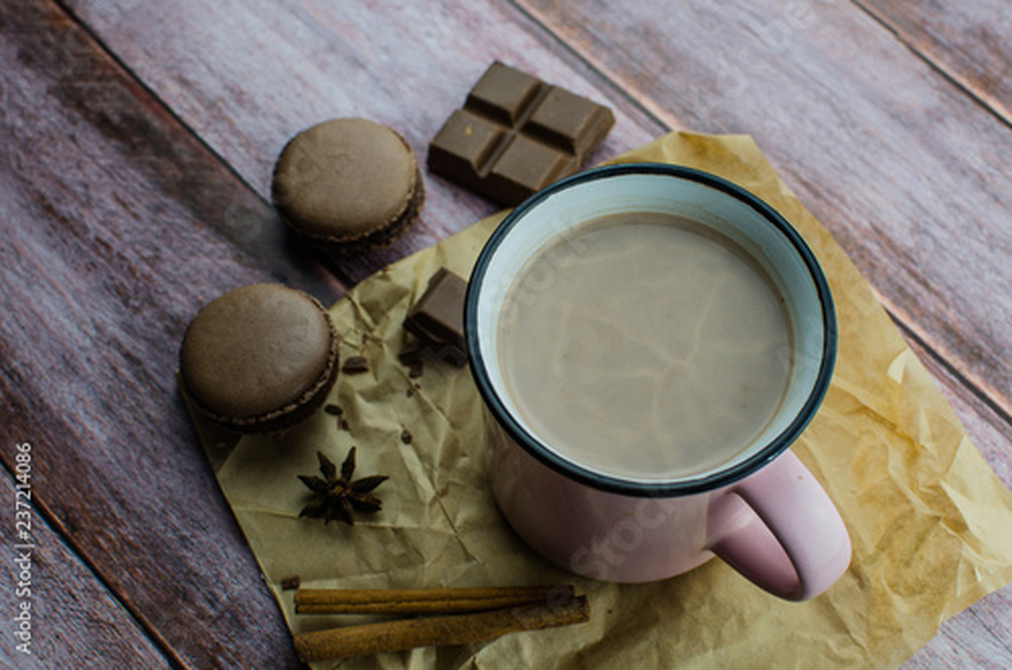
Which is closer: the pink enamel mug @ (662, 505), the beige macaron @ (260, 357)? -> pink enamel mug
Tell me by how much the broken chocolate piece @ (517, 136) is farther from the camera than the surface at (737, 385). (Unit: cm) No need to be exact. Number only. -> 10
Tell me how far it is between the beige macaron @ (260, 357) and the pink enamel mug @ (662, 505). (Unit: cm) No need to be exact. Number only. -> 13
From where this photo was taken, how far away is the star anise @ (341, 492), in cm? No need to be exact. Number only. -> 38
